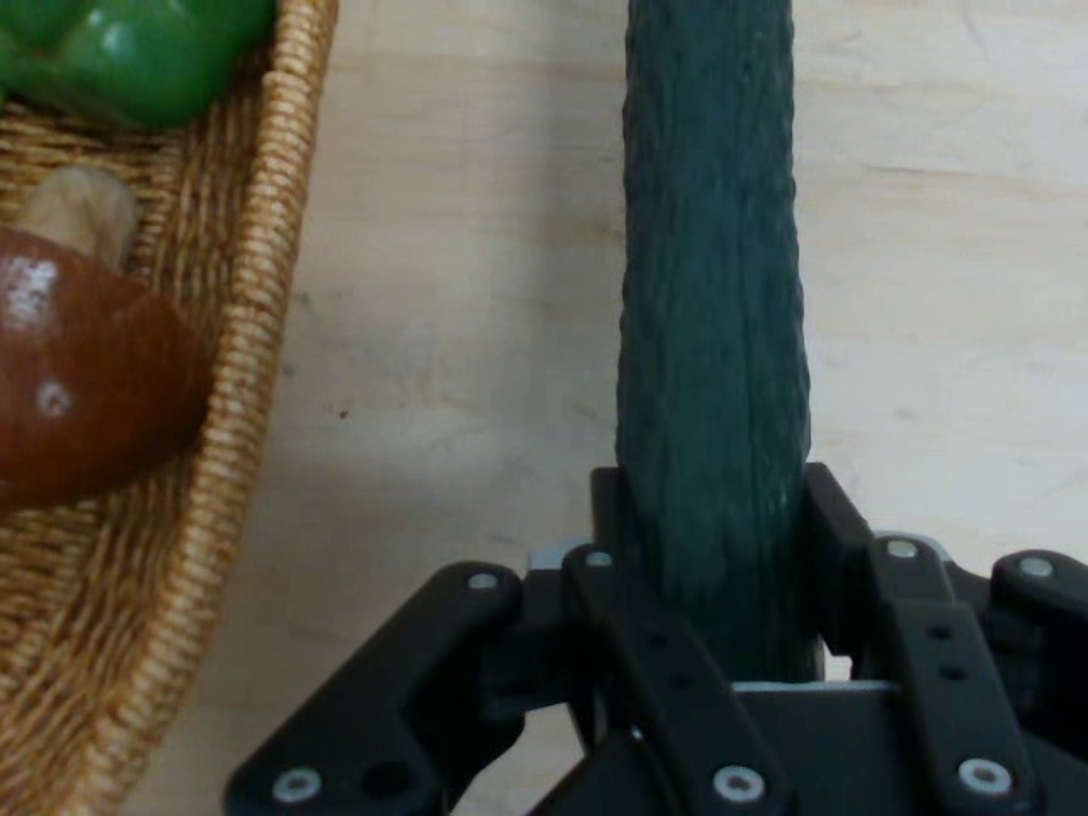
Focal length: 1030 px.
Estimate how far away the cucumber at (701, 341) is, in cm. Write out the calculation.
Real size ≈ 3.2 cm
Edges: (621, 345), (803, 337)
Apparent size = √((803 − 621)² + (345 − 337)²) = 182 px
Depth = focal length × real size / apparent size = 1030 × 3.2 / 182 = 18.1 cm
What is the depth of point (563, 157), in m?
0.274
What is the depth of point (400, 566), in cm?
24.9
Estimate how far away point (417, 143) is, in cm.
27.2
